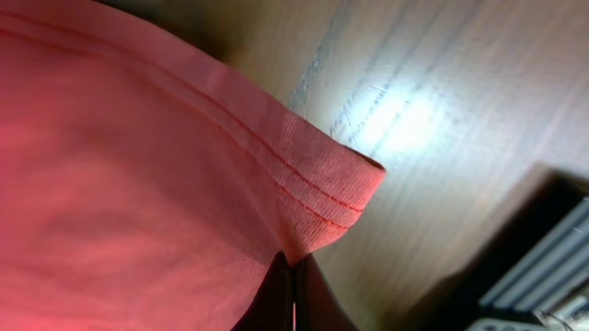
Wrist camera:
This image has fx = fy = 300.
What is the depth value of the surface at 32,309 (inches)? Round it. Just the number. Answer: 7
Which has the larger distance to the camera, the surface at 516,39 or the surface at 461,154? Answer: surface at 461,154
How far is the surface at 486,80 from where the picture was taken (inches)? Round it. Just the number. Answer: 6
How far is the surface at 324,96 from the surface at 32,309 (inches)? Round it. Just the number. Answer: 9
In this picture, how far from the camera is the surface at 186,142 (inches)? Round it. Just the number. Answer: 5
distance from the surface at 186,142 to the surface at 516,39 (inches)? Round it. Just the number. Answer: 6
